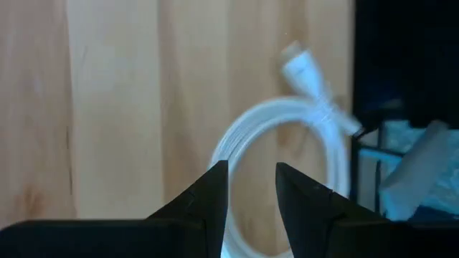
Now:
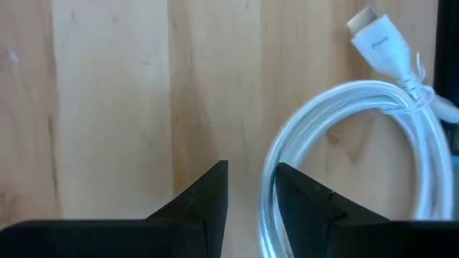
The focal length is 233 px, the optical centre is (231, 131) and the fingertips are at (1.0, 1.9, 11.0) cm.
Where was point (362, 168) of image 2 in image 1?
[301, 166]
